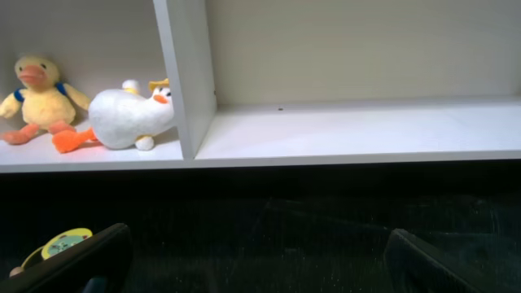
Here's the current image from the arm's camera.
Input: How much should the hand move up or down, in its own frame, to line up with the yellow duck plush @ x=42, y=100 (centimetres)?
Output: Down 4.6 centimetres
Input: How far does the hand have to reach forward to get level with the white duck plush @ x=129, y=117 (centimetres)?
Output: 22.7 centimetres
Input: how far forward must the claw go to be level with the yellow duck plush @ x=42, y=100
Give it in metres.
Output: 0.291 metres
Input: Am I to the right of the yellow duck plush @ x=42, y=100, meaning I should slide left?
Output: Yes
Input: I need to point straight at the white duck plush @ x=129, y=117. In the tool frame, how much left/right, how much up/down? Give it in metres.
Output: Left 0.163 metres, down 0.046 metres
